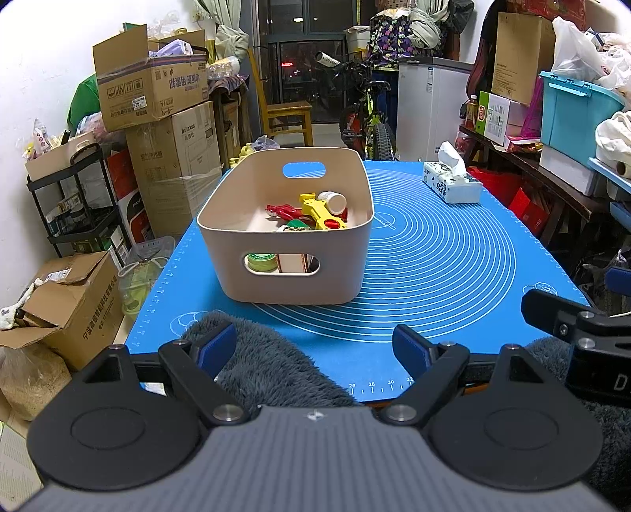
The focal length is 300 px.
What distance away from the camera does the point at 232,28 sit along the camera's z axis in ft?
5.002

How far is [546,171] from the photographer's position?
31.13 inches

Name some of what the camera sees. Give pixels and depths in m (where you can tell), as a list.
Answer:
- blue mat [434,259]: 0.433 m
- black rack [75,208]: 0.892 m
- green roll [260,262]: 0.413 m
- white bottle [333,199]: 0.510 m
- grey fuzzy sleeve [268,362]
- beige plastic bin [287,284]: 0.333 m

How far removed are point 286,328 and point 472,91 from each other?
1.547 m

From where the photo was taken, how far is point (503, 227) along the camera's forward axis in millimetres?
508

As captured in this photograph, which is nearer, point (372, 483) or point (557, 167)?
point (372, 483)

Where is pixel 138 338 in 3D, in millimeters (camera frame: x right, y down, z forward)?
(-232, 105, 322)

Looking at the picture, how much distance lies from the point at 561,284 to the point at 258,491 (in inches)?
20.87

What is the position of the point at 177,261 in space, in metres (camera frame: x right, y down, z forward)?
(-0.233, 0.008, 0.453)

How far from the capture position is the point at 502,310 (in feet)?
1.107

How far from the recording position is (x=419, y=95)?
5.173 ft

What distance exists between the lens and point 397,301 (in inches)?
14.44

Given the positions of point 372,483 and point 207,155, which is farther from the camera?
point 207,155

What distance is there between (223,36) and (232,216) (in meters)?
1.885

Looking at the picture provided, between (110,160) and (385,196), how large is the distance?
1.058 m

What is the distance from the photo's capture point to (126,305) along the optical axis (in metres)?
0.847

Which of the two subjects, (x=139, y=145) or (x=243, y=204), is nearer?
(x=243, y=204)

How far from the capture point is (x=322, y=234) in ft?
0.929
